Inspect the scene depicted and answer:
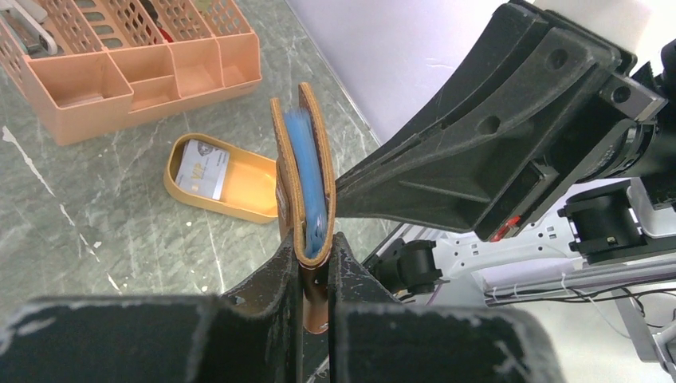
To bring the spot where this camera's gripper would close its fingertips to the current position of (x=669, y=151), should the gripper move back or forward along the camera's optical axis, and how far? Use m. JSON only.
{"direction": "forward", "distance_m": 0.037}

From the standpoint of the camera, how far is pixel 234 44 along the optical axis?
57.8 centimetres

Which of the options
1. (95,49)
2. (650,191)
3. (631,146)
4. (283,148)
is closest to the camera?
(283,148)

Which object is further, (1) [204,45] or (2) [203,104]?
(2) [203,104]

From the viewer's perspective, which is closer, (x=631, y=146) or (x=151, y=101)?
(x=631, y=146)

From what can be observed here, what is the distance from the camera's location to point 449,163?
0.530 ft

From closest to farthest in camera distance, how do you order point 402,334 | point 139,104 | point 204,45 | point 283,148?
point 402,334, point 283,148, point 139,104, point 204,45

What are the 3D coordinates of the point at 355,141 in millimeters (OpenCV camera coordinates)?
(43, -118, 783)

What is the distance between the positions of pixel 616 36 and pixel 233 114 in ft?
1.85

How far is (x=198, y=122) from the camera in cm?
56.3

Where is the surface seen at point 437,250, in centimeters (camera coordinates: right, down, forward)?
(16.3, 9.2, 56.1)

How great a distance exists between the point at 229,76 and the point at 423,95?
0.42 metres

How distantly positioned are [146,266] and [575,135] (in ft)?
1.55

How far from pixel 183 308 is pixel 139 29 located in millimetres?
611

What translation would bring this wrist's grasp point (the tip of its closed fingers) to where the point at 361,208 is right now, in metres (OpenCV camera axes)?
(0.018, -0.010, 0.018)

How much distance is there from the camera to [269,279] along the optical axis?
0.287 ft

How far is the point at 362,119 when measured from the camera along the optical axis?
0.83 meters

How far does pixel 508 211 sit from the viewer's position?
6.60 inches

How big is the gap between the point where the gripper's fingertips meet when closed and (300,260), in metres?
0.04

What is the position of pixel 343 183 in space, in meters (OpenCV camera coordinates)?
(0.003, -0.005, 0.164)

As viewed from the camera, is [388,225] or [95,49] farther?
[388,225]

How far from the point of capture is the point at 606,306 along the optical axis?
2.761 ft

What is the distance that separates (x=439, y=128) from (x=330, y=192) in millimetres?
72

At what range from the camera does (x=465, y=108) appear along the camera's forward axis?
15.3cm

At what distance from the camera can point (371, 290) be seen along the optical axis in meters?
0.08

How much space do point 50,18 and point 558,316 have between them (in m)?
1.24

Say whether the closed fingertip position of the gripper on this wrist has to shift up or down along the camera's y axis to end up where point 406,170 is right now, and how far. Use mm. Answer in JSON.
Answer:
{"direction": "up", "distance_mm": 28}
